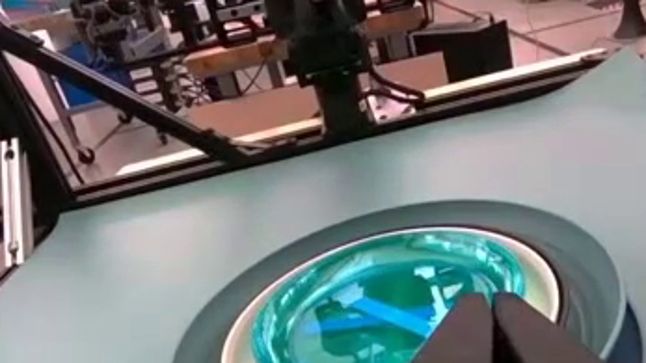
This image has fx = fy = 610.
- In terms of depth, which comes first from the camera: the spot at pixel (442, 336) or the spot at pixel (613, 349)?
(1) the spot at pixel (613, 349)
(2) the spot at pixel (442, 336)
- (2)
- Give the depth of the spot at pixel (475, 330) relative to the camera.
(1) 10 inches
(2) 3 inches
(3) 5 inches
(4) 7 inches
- (2)
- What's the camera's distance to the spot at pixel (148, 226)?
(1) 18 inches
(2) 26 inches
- (2)
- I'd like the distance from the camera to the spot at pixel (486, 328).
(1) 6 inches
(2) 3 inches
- (2)
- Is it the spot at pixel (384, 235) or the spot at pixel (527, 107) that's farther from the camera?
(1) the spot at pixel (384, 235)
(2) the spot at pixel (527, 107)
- (2)
